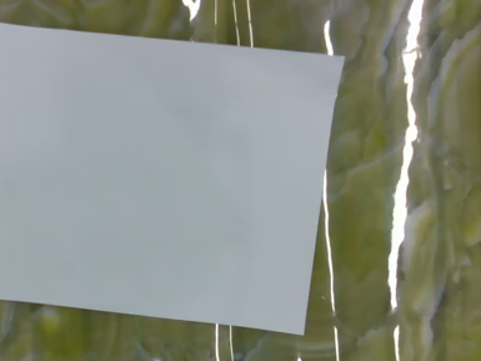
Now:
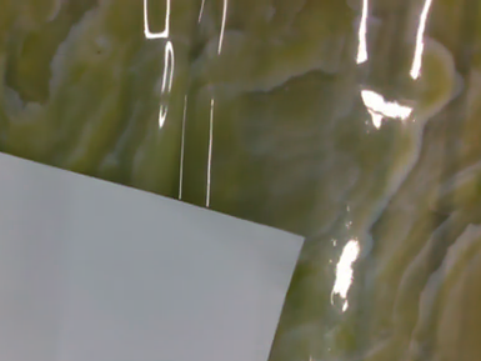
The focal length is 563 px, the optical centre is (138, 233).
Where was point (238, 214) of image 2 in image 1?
[284, 54]
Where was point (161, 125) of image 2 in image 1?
out of view
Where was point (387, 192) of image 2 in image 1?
[393, 22]
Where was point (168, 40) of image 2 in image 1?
out of view
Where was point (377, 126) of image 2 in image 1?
out of view
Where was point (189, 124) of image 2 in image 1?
out of view
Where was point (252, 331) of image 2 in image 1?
[309, 145]
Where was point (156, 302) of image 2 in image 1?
[231, 136]
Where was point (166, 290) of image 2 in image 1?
[237, 124]
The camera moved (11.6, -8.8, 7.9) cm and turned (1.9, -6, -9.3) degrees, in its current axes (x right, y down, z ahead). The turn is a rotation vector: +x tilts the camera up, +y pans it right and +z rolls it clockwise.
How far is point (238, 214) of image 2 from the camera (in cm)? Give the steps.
Same point in image 1: (284, 54)
Lens distortion: small
Without the rotation = (284, 54) rotated by (-1.9, 6, 9.3) degrees = (374, 100)
Shift in x = 374 - 238 = 136 px
Pixels from centre = 374 - 138 = 236 px
Depth = (focal length * move right - pixels from centre * move ahead) / shift = (563 * 11.6 - 236 * 7.9) / 136 = (6530.8 - 1864.4) / 136 = 4666.4 / 136 = 34.3 cm
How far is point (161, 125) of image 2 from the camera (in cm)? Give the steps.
Same point in image 1: out of view, so can't triangulate
Depth ~ 35.2 cm
